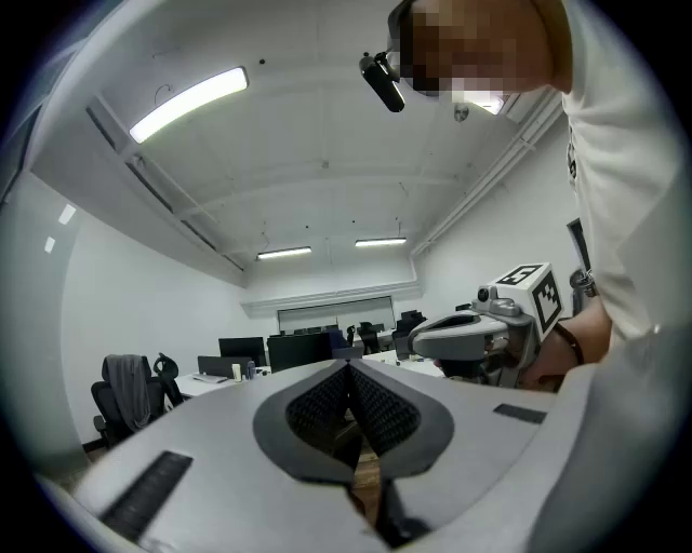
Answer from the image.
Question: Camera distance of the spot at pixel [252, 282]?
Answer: around 475 cm

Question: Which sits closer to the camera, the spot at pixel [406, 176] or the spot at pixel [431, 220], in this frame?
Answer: the spot at pixel [406, 176]

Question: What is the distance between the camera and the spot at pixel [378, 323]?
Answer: around 495 cm

